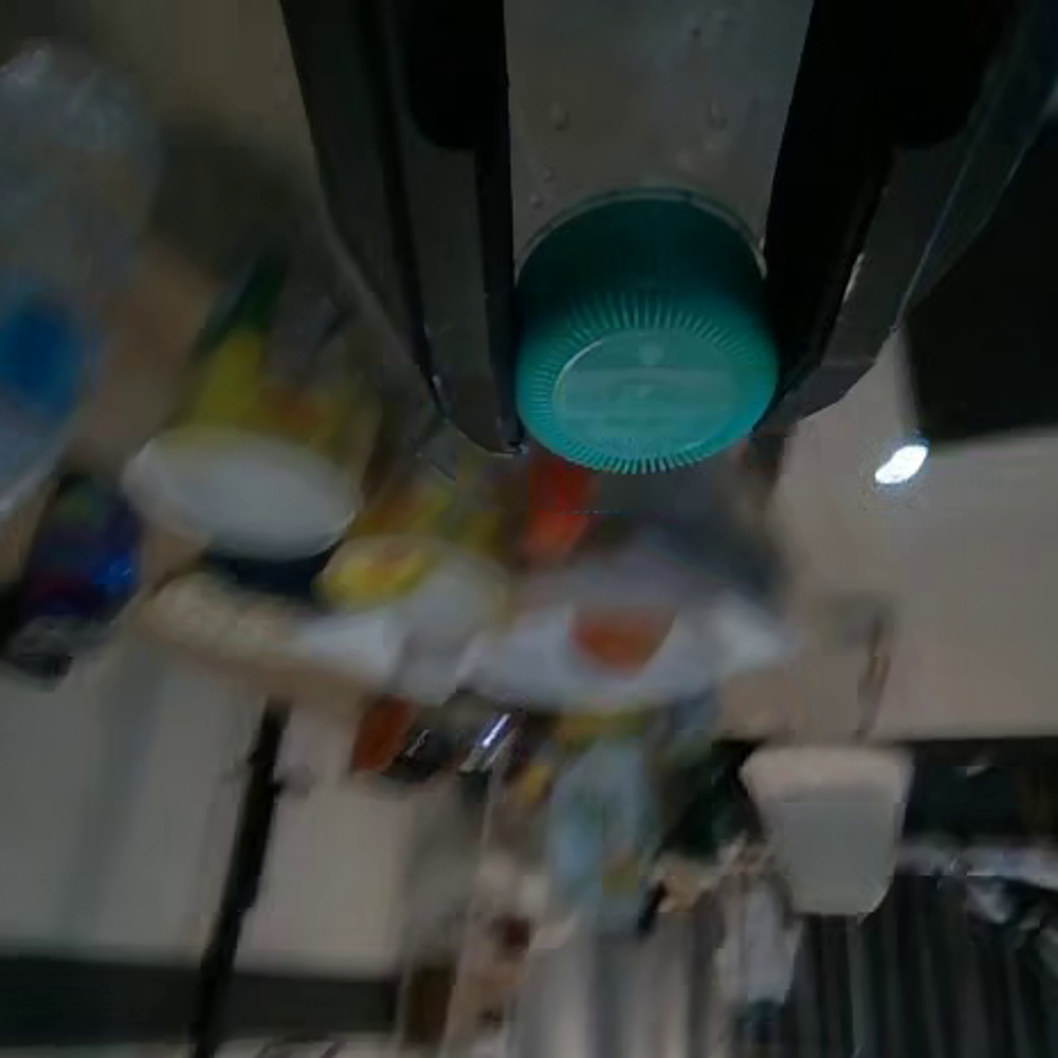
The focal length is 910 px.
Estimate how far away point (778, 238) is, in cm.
9.0
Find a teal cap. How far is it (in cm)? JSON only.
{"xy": [646, 329], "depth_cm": 8.3}
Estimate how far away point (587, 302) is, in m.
0.083
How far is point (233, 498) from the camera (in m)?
0.380
